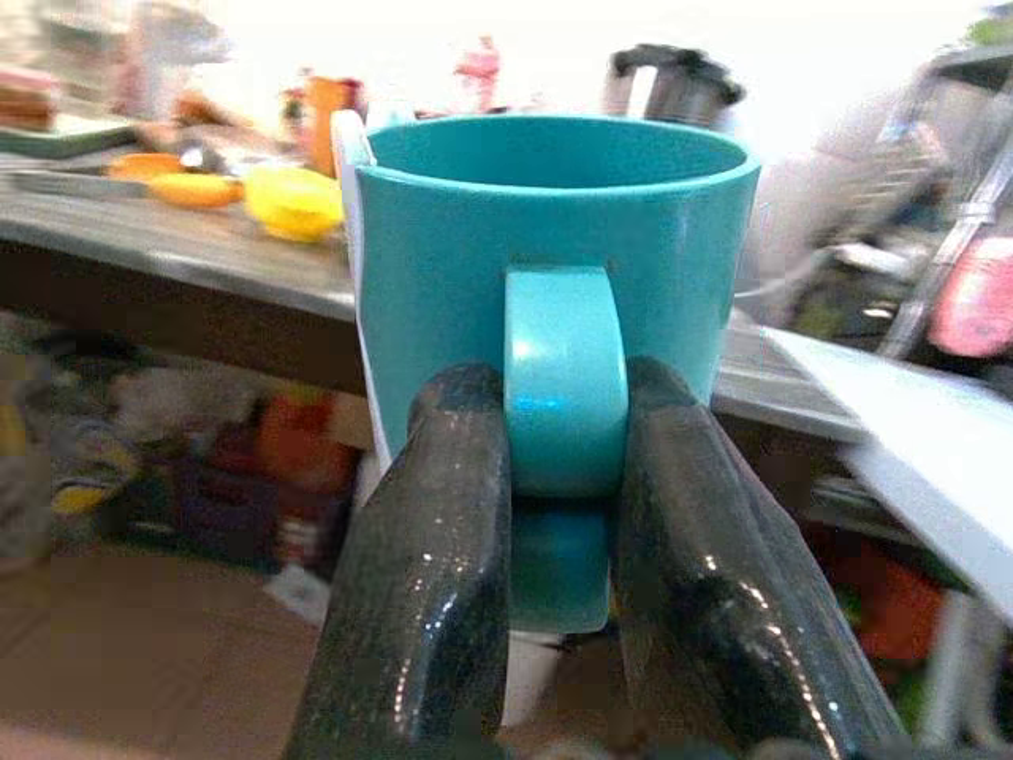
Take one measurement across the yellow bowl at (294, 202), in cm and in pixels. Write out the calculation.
Actual span ≈ 6.8 cm
Endpoints: (294, 168), (294, 239)
Span in pixels = 239 − 168 = 71 px
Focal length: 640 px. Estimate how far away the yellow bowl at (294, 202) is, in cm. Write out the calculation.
Distance from the camera = focal length × actual span / span in pixels = 640 × 6.8 / 71 = 61.3 cm
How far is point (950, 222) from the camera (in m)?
0.825
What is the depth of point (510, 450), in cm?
7.6
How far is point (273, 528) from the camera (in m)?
1.130
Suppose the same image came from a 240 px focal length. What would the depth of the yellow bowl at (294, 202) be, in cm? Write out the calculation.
Distance from the camera = focal length × actual span / span in pixels = 240 × 6.8 / 71 = 23.0 cm
